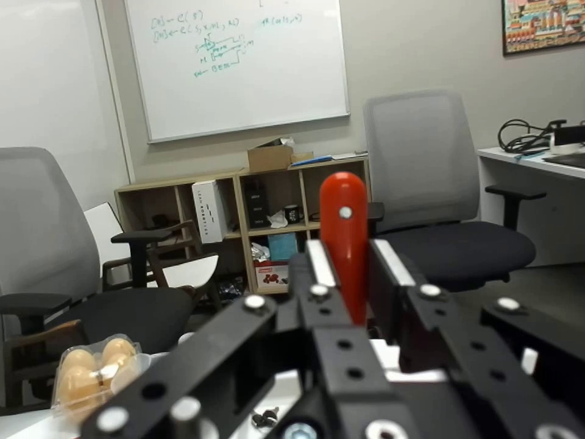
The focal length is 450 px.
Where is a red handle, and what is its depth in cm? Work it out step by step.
Location: (343, 189)
Endpoints: (328, 250), (367, 249)
Size in the image = √((367 - 328)² + (250 - 249)²) = 39 px
True size ≈ 1.4 cm
Depth = focal length · true size / size in the image = 450 · 1.4 / 39 = 16.2 cm
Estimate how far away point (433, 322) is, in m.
0.113
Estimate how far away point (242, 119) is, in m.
2.994
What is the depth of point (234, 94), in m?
2.964
